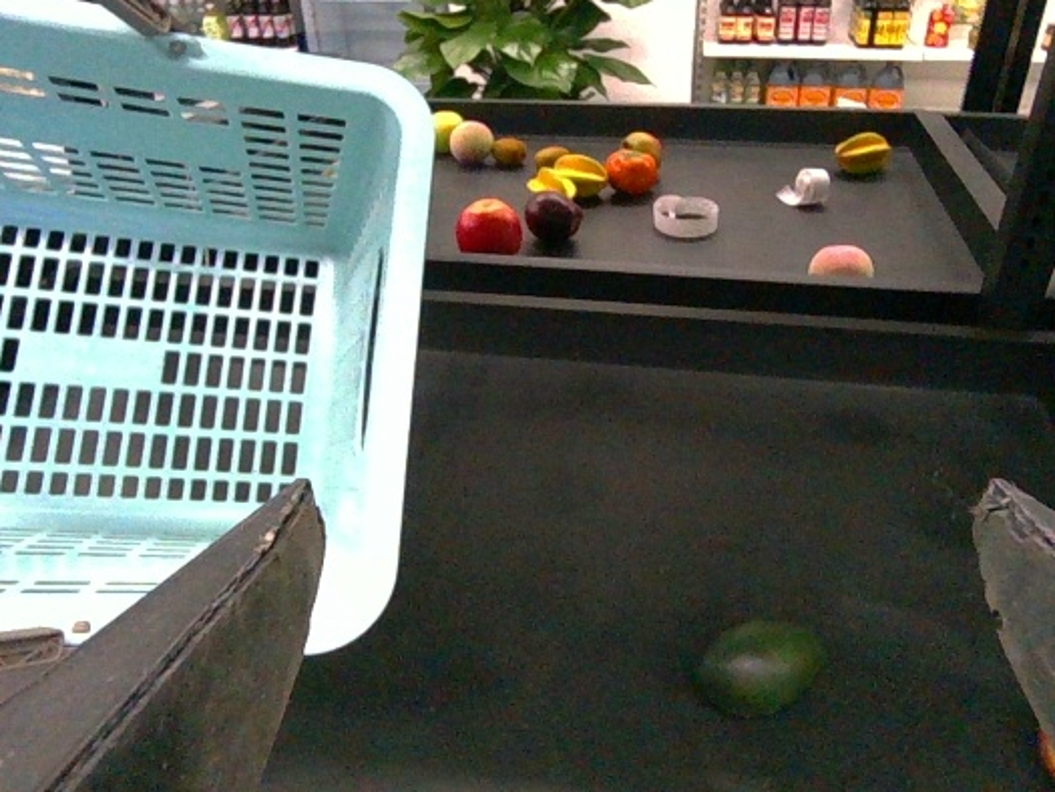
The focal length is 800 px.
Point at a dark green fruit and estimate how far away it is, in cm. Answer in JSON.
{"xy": [762, 666], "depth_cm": 53.3}
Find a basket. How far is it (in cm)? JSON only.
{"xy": [143, 330], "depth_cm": 52.8}
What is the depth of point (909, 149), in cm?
144.6
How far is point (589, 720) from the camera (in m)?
0.541
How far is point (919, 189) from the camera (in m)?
1.307
